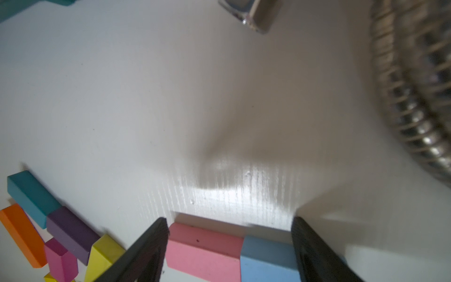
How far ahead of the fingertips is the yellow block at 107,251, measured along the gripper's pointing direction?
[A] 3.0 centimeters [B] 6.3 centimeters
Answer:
[A] 3.0 centimeters
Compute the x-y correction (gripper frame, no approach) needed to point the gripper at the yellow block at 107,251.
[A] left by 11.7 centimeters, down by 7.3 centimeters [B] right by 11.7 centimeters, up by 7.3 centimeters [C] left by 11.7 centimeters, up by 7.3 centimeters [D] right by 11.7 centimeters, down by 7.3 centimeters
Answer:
[A] left by 11.7 centimeters, down by 7.3 centimeters
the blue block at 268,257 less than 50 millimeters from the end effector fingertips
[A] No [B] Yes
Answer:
[B] Yes
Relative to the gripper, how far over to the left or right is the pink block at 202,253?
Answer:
Left by 1.6 centimeters.
